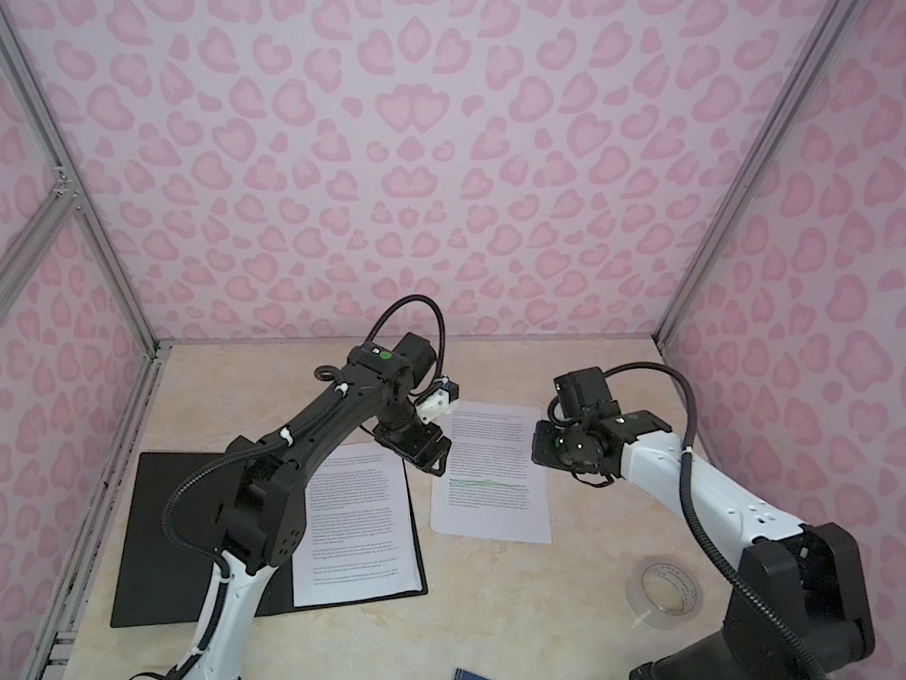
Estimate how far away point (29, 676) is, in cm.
83.8
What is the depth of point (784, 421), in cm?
93.1
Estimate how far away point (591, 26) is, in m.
0.804
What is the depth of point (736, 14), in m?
0.787
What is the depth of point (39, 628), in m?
0.879
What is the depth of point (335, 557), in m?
0.903
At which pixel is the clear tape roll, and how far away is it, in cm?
(653, 599), 82.5 cm
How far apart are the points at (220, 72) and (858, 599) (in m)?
1.009
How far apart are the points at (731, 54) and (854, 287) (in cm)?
39.8
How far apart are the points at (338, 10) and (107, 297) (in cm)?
69.3
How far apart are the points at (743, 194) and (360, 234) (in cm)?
70.0
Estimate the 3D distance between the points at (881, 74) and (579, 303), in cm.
57.6
